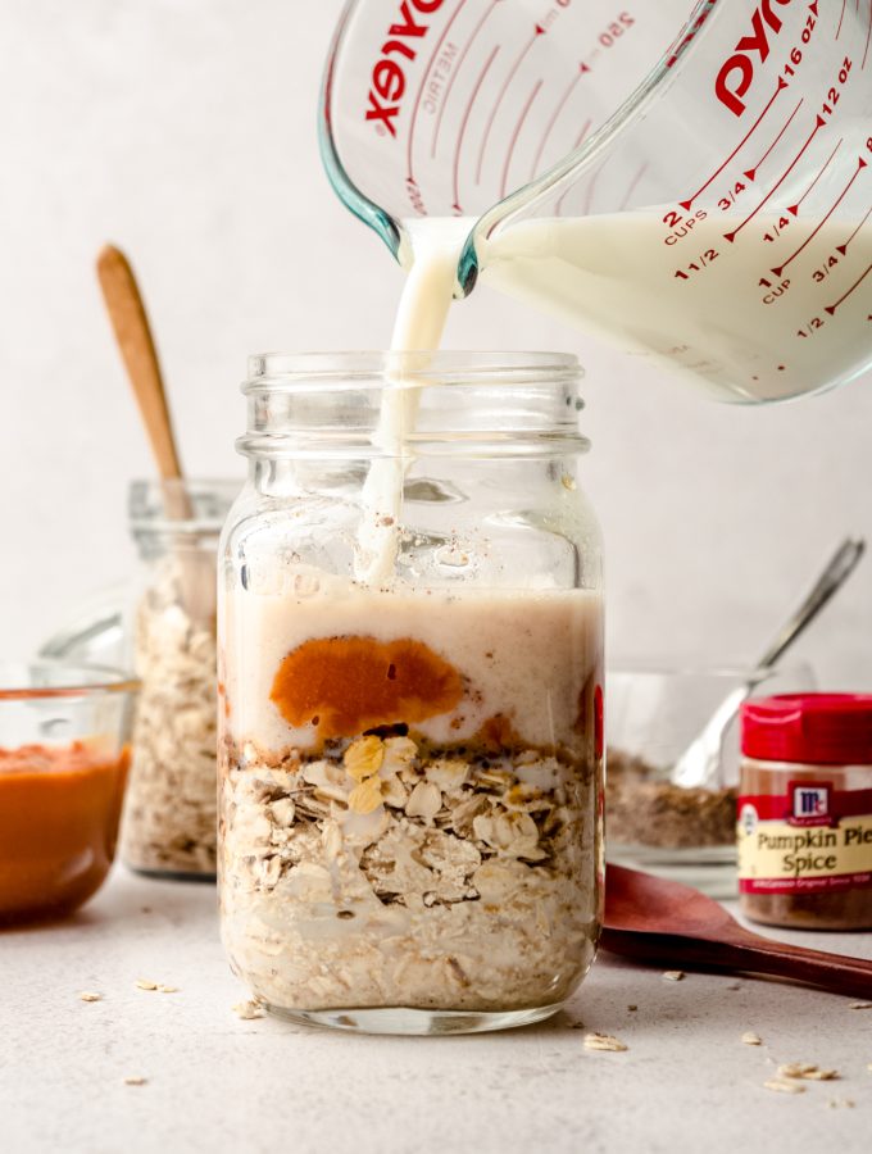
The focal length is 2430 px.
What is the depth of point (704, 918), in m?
0.538
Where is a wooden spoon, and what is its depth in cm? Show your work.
Pixel: (154, 414)
Endpoints: (108, 245), (208, 617)
Apparent size = √((208 − 108)² + (617 − 245)²) = 385 px
True size ≈ 10.1 cm
Depth = focal length × true size ÷ apparent size = 2430 × 10.1 ÷ 385 = 63.7 cm
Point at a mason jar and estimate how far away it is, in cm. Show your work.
Pixel: (413, 691)
Endpoints: (408, 1030), (413, 358)
Apparent size = √((413 − 408)² + (1030 − 358)²) = 672 px
True size ≈ 13.1 cm
Depth = focal length × true size ÷ apparent size = 2430 × 13.1 ÷ 672 = 47.4 cm
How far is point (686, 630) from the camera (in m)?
0.740
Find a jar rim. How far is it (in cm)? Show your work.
Pixel: (408, 367)
Endpoints: (249, 372), (580, 367)
Apparent size = √((580 − 249)² + (372 − 367)²) = 331 px
True size ≈ 6.5 cm
Depth = focal length × true size ÷ apparent size = 2430 × 6.5 ÷ 331 = 47.7 cm
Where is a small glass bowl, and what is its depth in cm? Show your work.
Pixel: (652, 764)
Endpoints: (662, 875), (693, 669)
Apparent size = √((693 − 662)² + (875 − 669)²) = 208 px
True size ≈ 5.3 cm
Depth = focal length × true size ÷ apparent size = 2430 × 5.3 ÷ 208 = 61.9 cm
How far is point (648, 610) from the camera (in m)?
0.742
